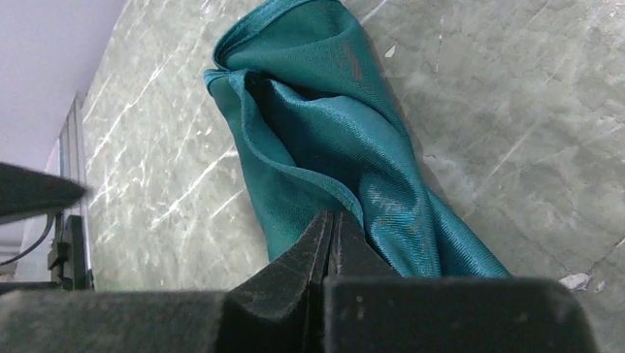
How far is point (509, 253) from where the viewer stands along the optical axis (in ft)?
0.366

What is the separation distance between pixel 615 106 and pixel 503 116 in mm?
29

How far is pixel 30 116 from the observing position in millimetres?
576

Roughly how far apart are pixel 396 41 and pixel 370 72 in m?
0.019

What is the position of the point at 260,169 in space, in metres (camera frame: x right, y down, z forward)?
(-0.020, -0.003, 0.167)

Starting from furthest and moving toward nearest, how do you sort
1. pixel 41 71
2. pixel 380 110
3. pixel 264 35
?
pixel 41 71
pixel 264 35
pixel 380 110

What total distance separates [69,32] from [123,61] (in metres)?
0.124

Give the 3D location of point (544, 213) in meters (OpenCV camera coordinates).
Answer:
(0.061, 0.010, 0.106)

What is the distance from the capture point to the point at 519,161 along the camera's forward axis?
0.371ft

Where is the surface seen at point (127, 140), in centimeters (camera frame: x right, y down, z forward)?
(-16.2, -3.3, 38.9)

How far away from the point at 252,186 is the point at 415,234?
8.0 centimetres

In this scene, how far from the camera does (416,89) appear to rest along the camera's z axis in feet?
0.478

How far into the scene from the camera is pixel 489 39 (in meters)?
0.126

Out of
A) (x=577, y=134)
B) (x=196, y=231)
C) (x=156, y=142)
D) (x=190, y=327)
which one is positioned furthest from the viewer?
(x=156, y=142)

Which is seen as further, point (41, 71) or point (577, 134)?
point (41, 71)

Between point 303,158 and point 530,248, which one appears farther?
point 303,158

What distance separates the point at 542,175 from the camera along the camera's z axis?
0.107 m

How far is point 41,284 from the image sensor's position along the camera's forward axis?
16.19 inches

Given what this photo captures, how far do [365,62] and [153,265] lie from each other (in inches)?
8.53

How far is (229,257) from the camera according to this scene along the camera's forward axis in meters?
0.223

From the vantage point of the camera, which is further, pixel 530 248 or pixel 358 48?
pixel 358 48

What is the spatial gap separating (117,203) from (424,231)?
32.9 cm

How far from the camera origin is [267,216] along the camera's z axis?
17.0 centimetres
